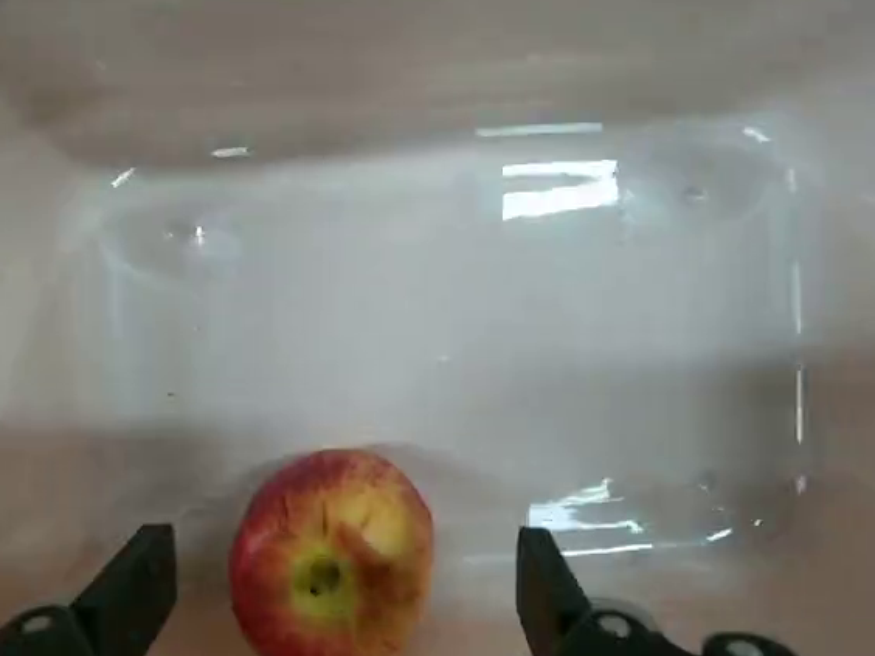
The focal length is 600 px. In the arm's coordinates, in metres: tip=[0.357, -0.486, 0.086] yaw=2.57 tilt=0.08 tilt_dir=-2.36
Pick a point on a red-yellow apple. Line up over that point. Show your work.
Red-yellow apple: at (332, 554)
Spot straight below the gripper: (353, 504)
Error right in the picture ≈ -0.006 m
Error up in the picture ≈ -0.013 m
Picture right, in the arm's axes = (cos(yaw), sin(yaw)) = (cos(2.57), sin(2.57)) = (-0.841, 0.541)
Picture up, in the arm's axes = (-sin(yaw), cos(yaw)) = (-0.541, -0.841)
Move = error right × picture right + error up × picture up = -0.006 × (-0.841, 0.541) + (-0.013) × (-0.541, -0.841) = (0.012, 0.008) m
Goal = tip + move = (0.357, -0.486) + (0.012, 0.008) = (0.369, -0.478) m
Distance to move = √(0.012² + 0.008²) = 0.014 m
Lined up before the move (within 0.02 m)? 0.014 < 0.02, so yes
